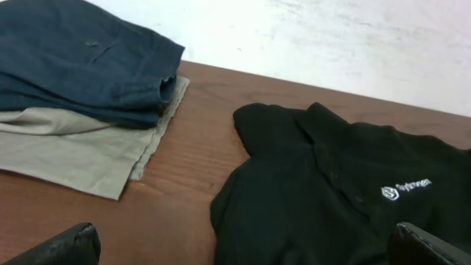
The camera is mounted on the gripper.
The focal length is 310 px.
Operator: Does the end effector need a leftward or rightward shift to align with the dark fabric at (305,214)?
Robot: right
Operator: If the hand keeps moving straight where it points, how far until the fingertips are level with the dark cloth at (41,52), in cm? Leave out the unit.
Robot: 25.9
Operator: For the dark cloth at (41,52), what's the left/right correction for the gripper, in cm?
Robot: 22.0 to the left
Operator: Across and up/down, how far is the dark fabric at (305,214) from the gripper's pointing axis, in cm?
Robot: 6.3 to the right / 14.8 down
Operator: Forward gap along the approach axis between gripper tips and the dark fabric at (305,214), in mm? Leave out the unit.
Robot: 181
